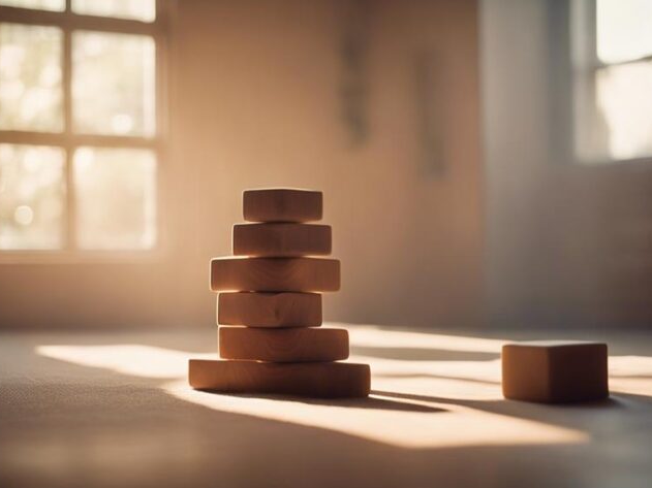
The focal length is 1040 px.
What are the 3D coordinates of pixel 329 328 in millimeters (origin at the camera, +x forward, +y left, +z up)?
(3769, -11, -306)

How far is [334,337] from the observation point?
12.3ft

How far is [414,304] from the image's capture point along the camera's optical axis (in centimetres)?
882

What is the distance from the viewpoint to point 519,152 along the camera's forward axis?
885 centimetres

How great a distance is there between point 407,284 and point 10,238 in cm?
332

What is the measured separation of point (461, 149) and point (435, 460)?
6.47m

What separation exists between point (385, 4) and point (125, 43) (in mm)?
2285

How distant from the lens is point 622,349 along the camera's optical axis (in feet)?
18.9

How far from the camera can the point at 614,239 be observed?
826 cm

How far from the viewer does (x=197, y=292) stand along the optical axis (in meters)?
9.06

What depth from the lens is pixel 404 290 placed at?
891cm

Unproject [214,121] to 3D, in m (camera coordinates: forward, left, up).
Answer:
(9.15, 0.97, 1.07)

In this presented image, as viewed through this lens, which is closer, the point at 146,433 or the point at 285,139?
the point at 146,433

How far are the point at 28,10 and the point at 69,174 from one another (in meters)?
1.39

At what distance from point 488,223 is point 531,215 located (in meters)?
0.53

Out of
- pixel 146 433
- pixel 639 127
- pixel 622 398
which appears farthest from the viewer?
pixel 639 127

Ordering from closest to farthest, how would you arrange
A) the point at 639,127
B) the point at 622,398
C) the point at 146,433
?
the point at 146,433 < the point at 622,398 < the point at 639,127

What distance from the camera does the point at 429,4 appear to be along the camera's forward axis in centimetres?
878

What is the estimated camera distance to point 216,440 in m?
2.62

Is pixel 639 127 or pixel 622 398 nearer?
pixel 622 398

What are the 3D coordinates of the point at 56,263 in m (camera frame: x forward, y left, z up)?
(8.65, 2.22, -0.16)

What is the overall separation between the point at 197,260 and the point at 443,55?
2.73 meters

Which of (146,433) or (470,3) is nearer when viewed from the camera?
(146,433)
